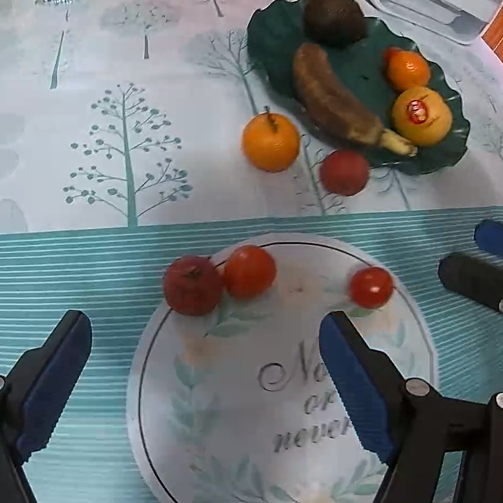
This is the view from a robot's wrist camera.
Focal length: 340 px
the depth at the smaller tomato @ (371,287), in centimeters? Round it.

Maybe 18cm.

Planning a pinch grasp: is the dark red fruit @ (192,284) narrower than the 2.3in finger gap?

Yes

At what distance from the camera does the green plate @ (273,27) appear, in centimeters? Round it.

29cm.

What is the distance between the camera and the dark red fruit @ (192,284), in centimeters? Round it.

I'd estimate 17cm.

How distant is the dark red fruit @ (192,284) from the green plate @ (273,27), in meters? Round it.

Around 0.27m, point to point.

